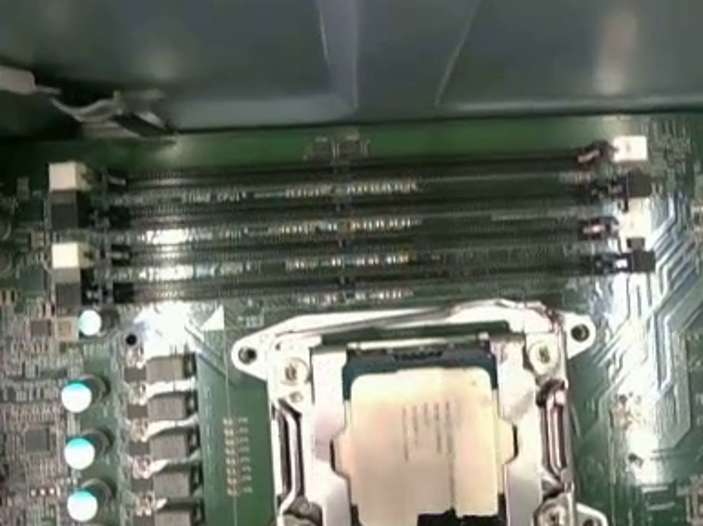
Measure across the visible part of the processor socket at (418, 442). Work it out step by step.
Physical span ≈ 8.3 cm
Endpoints: (273, 453), (568, 432)
Apparent span = √((568 - 273)² + (453 - 432)²) = 296 px
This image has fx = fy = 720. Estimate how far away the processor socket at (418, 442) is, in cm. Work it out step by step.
Depth = focal length · physical span / apparent span = 720 · 8.3 / 296 = 20.2 cm
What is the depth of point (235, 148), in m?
0.205
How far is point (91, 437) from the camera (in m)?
0.195
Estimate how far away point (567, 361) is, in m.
0.208
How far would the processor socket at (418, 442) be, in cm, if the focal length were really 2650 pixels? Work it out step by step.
Depth = focal length · physical span / apparent span = 2650 · 8.3 / 296 = 74.3 cm
